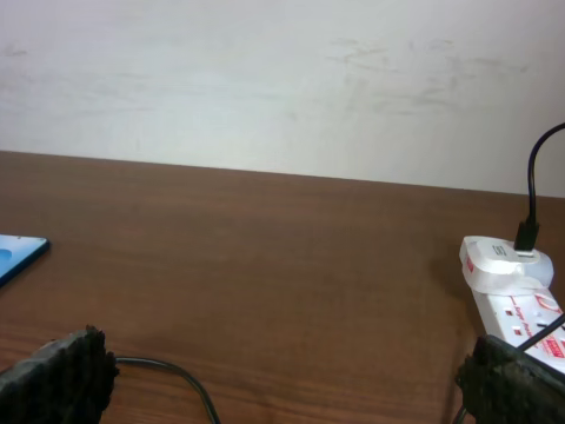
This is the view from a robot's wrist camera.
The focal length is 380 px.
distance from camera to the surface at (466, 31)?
Roughly 50.1 centimeters.
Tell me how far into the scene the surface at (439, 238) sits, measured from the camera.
Roughly 47.6 centimeters.
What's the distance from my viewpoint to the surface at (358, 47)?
Roughly 53.4 centimeters.
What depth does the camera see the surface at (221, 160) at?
Roughly 65.2 centimeters.
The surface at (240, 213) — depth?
Roughly 52.1 centimeters.
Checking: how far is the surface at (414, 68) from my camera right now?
Roughly 53.4 centimeters.
